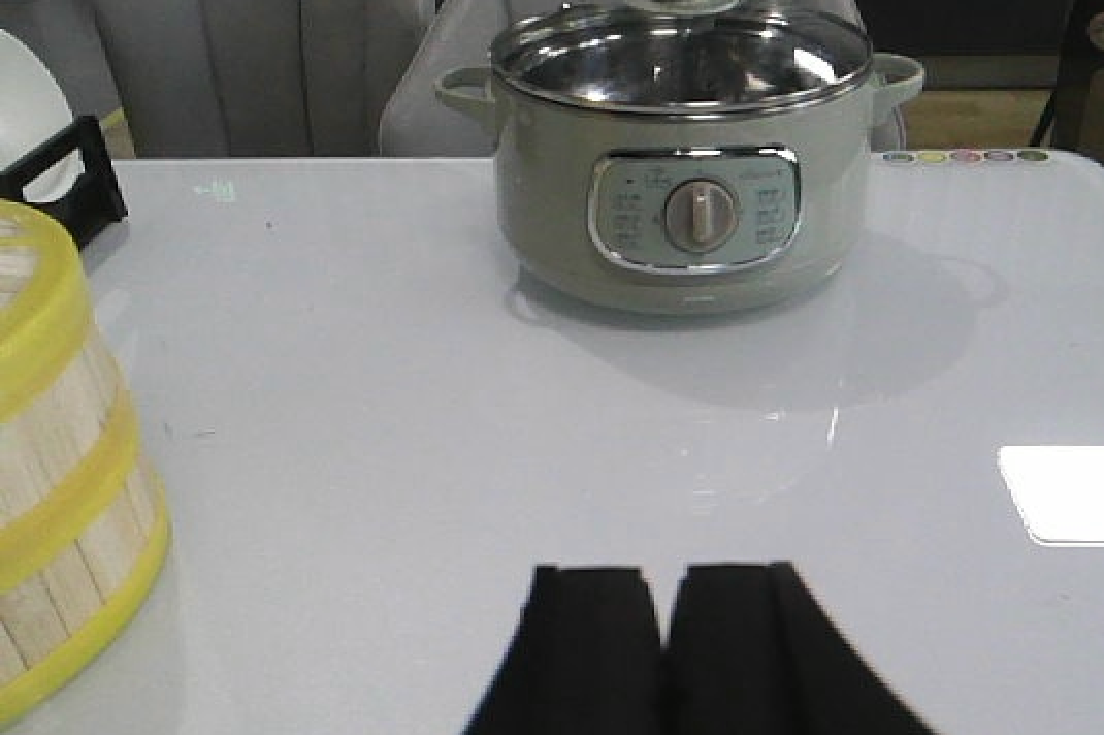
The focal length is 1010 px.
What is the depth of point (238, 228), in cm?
75.4
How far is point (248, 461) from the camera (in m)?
0.52
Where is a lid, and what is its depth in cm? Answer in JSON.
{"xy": [690, 50], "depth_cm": 60.1}
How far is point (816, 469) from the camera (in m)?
0.51
